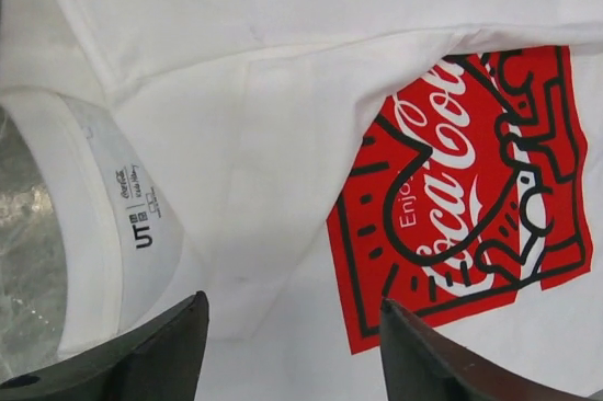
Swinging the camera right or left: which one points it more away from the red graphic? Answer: left
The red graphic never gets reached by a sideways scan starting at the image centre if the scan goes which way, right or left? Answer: left
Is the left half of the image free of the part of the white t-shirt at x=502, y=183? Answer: yes
